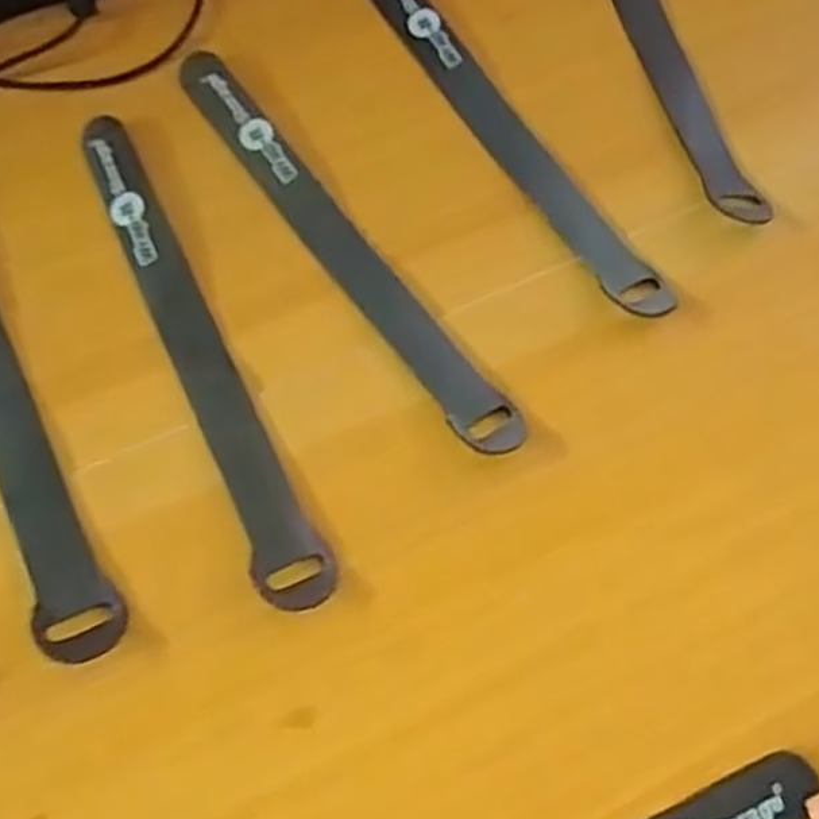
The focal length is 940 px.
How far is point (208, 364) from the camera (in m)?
0.321
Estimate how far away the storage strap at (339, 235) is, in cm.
34.3
